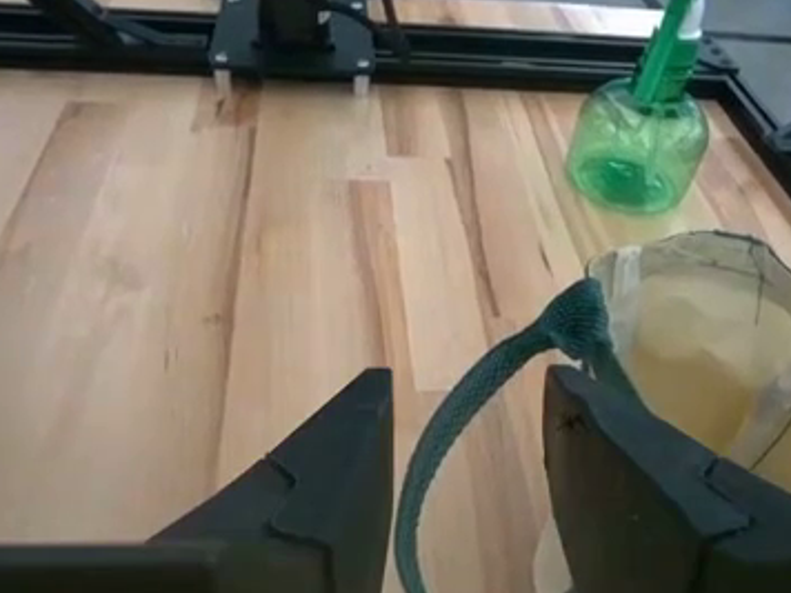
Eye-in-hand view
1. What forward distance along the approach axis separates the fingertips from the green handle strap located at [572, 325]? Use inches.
about 4.0 in
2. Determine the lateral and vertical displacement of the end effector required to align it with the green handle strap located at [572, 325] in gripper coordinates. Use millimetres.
right 39 mm and down 35 mm
